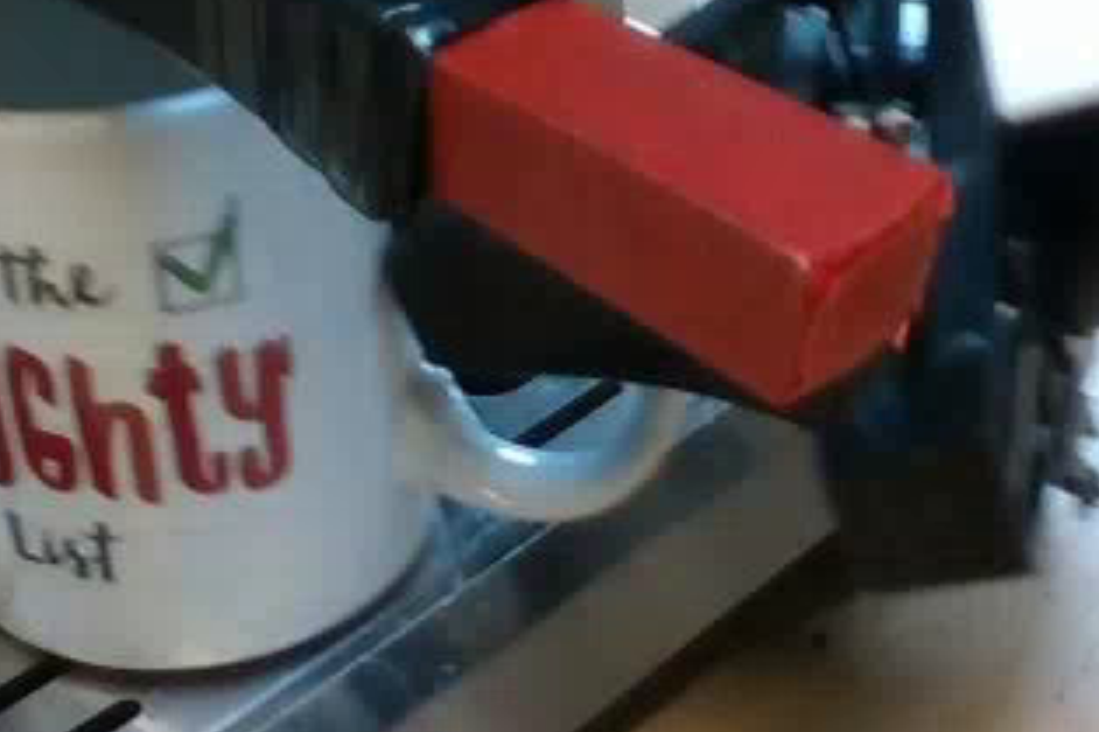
Input: What's the grasp width for the red block?
Output: 23 mm
Input: Could you work out the distance between the white mug at pixel (187, 432) and the red block at pixel (740, 222)?
Output: 139 mm
Input: What's the span of the red block along its longest direction?
Output: 49 mm
